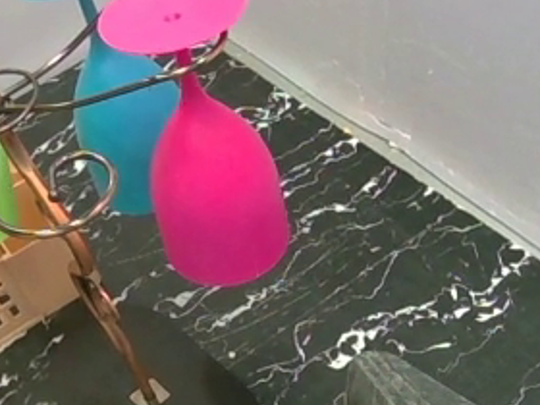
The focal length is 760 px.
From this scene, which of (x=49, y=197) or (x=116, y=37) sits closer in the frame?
(x=116, y=37)

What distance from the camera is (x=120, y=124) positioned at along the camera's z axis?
1.557 feet

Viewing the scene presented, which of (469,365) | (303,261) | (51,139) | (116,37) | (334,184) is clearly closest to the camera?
(116,37)

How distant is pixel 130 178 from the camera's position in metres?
0.497

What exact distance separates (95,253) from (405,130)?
0.334m

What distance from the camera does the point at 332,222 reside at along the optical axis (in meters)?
0.733

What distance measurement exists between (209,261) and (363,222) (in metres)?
0.302

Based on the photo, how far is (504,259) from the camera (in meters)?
0.674

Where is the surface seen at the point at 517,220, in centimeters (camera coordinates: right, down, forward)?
(21.8, 1.8, 69.8)

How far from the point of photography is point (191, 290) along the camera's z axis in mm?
696

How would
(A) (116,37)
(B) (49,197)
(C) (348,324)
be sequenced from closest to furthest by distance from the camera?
(A) (116,37) → (B) (49,197) → (C) (348,324)

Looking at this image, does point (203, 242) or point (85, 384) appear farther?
point (85, 384)

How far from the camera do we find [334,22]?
2.619 feet

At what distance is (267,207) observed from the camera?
0.446m

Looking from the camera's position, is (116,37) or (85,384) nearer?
(116,37)

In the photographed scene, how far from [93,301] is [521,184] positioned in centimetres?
38.9

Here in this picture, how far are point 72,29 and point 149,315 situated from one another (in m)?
0.487

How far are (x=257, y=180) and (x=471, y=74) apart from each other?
31.5 cm

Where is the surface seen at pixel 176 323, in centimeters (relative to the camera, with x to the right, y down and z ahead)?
(-8.4, 10.8, 67.1)

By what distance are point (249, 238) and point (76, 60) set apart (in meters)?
0.630

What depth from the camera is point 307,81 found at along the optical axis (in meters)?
0.879

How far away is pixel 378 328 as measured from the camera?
0.640 metres

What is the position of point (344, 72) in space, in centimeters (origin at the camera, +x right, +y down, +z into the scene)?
(7.6, -13.5, 82.7)
